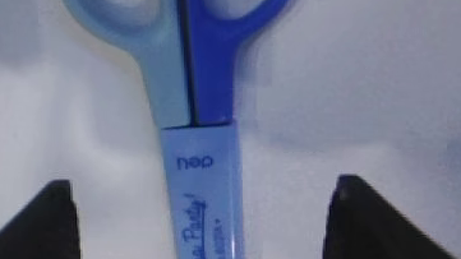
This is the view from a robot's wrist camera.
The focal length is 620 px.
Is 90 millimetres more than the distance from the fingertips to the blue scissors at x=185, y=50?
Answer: Yep
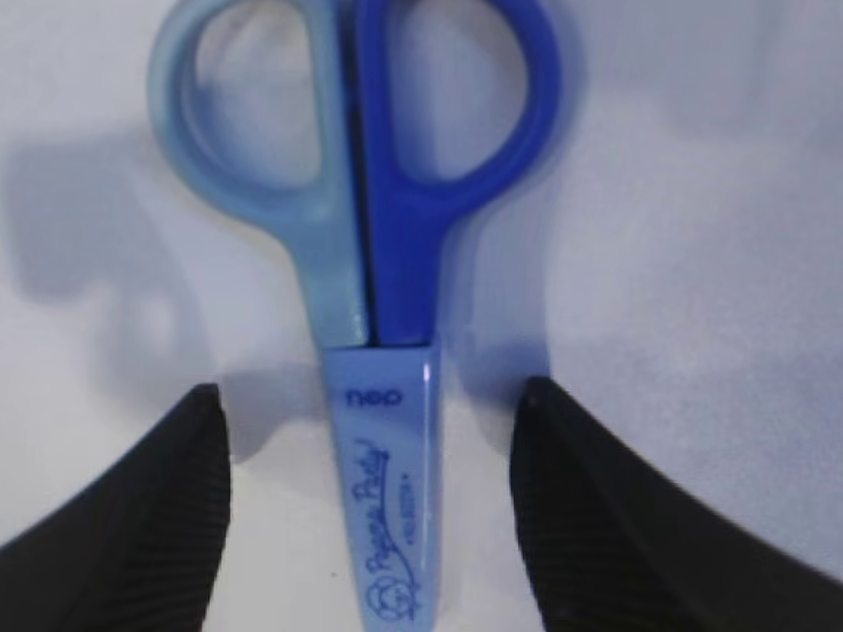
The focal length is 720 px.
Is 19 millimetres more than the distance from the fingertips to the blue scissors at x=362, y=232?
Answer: Nope
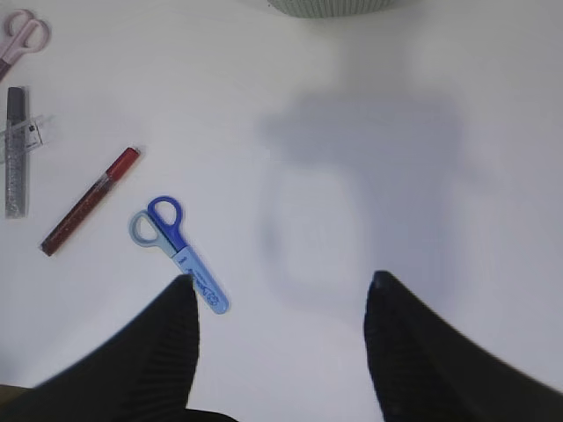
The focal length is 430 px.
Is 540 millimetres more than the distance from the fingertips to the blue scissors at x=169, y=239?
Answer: Yep
